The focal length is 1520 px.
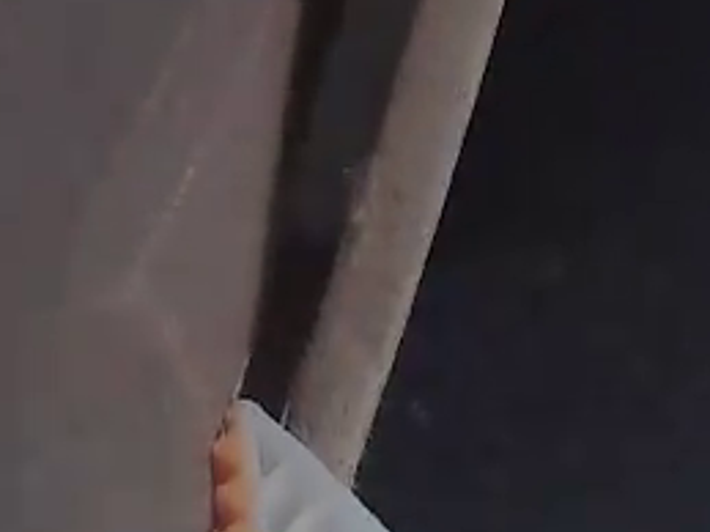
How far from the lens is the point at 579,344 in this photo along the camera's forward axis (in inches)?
7.83

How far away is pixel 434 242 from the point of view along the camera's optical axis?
198mm

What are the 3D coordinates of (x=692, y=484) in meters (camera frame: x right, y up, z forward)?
(0.047, -0.030, 0.203)

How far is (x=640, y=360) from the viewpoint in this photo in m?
0.199

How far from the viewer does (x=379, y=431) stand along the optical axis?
206mm

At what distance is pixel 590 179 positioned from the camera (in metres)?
0.192

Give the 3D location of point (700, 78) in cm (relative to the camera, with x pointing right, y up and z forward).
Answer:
(4.5, 2.4, 18.7)

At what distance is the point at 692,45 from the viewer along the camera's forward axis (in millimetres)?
186

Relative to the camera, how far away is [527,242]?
19.6cm

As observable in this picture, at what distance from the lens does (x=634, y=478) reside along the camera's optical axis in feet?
0.667

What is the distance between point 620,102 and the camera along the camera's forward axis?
0.189 meters
